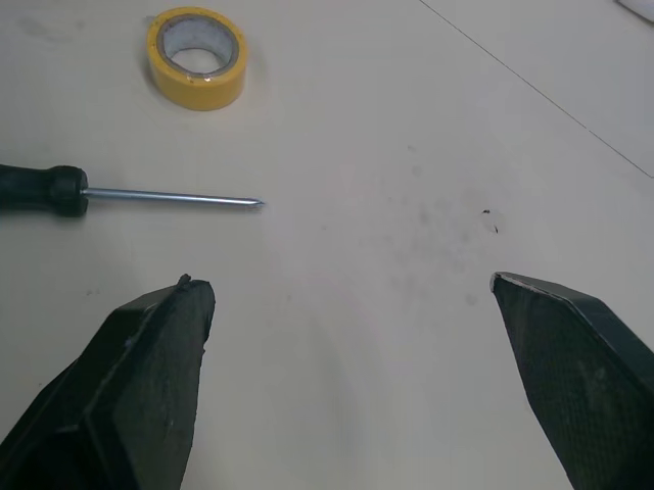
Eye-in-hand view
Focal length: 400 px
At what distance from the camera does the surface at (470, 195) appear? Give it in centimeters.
21.8 centimeters
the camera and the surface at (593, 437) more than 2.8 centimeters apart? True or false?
true
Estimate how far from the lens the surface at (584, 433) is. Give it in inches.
2.6 inches
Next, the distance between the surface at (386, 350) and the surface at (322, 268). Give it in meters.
0.045 meters
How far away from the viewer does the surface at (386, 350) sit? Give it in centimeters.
17.3 centimeters
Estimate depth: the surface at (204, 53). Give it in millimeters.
197 millimeters
